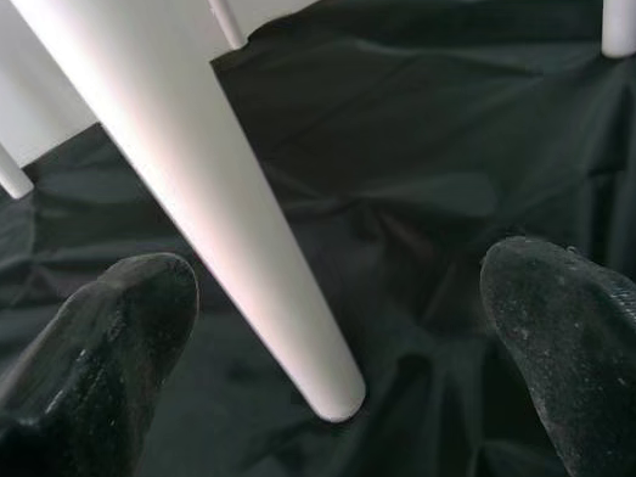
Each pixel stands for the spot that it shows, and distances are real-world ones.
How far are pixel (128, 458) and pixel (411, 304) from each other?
22.0 centimetres.

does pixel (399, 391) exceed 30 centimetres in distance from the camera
No.

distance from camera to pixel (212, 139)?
13.8 centimetres.

